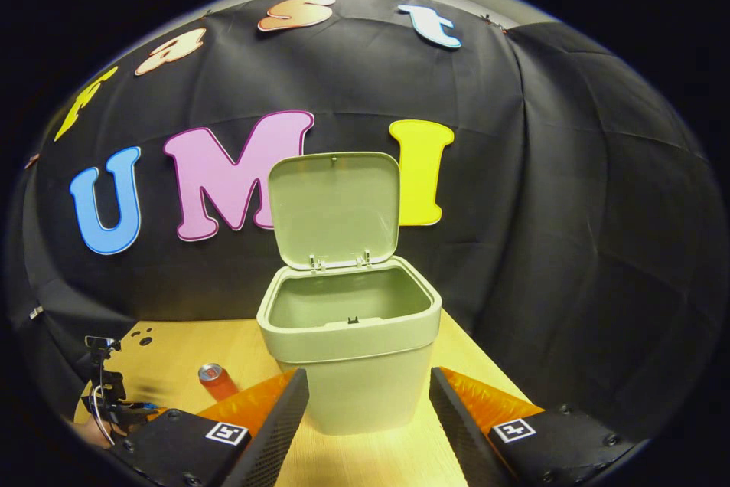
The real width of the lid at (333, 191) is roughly 19 cm.
